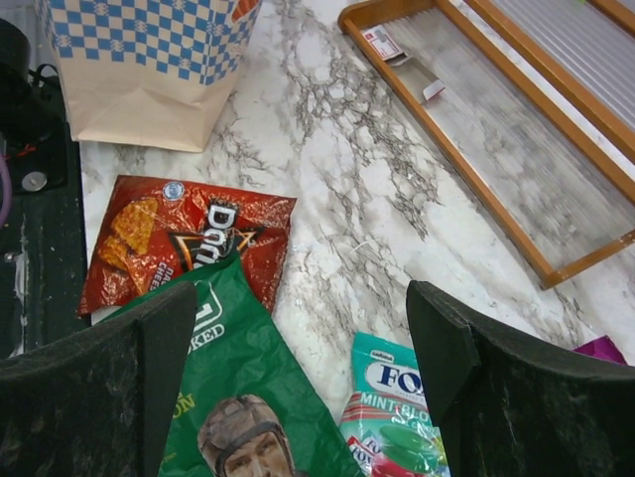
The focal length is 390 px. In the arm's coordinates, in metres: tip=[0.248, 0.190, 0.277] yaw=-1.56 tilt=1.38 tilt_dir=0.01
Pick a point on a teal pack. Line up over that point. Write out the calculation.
Teal pack: pixel (393, 439)
Where the gripper would land: (304, 383)
Error right in the image ≈ 0.076 m
Error up in the image ≈ -0.048 m
Image right, in the arm's axes = (cos(yaw), sin(yaw)) = (cos(-1.56), sin(-1.56)) = (0.011, -1.000)
Image up, in the arm's axes = (-sin(yaw), cos(yaw)) = (1.000, 0.011)
Move = error right × image right + error up × image up = 0.076 × (0.011, -1.000) + (-0.048) × (1.000, 0.011) = (-0.047, -0.077) m
Target = tip + move = (0.248, 0.190) + (-0.047, -0.077) = (0.201, 0.113) m
Length of the move = √((-0.047)² + (-0.077)²) = 0.090 m
Already lined up (within 0.02 m)? 0.090 ≥ 0.02, so no
